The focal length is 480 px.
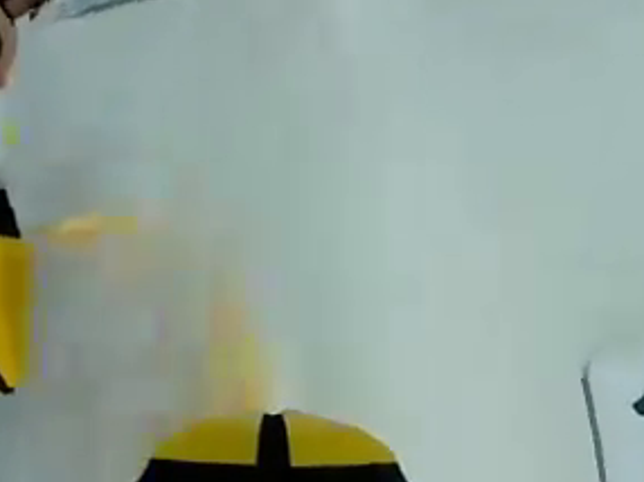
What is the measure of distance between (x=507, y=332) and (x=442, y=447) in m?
0.062

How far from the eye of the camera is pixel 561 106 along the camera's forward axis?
0.299 m

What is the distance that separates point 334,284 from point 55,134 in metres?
0.285

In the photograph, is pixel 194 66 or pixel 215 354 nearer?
pixel 215 354

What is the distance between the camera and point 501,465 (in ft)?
0.564

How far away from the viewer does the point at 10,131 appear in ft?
1.220

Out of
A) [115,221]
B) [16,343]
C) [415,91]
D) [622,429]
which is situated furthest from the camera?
[415,91]

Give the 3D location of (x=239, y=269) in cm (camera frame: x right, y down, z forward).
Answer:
(-4.3, 1.5, 24.6)

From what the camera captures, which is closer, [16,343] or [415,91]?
[16,343]

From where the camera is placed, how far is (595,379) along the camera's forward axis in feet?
0.605

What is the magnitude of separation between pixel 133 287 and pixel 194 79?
0.208 metres

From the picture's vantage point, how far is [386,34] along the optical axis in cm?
38.5

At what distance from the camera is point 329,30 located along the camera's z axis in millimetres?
401

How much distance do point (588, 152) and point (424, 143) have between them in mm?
111

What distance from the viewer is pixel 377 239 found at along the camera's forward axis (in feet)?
0.817

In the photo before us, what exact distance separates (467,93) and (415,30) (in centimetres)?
10.6

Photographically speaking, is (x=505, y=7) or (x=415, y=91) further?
(x=505, y=7)

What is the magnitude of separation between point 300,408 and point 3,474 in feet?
0.510

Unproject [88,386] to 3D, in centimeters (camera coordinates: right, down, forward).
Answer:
(-11.4, 7.5, 20.9)

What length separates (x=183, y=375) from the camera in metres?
0.211

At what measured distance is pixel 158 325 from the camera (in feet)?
0.749

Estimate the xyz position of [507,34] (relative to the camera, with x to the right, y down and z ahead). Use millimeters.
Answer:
(167, -176, 367)

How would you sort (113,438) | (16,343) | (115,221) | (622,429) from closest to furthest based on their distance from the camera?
(16,343) < (622,429) < (113,438) < (115,221)
